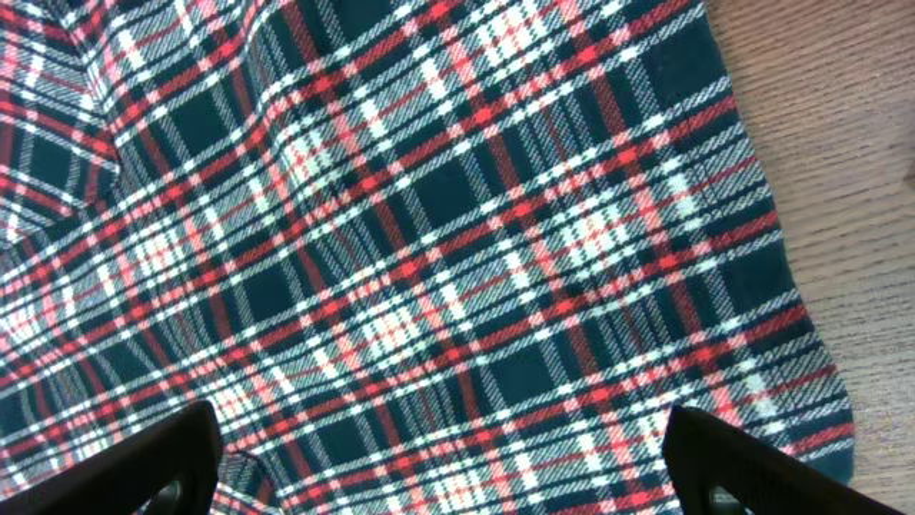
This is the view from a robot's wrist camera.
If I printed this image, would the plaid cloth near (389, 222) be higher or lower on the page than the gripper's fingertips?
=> higher
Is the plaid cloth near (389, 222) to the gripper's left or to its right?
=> left
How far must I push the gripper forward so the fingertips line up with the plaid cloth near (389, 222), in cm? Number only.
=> 9.6
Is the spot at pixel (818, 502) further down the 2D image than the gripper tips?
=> yes
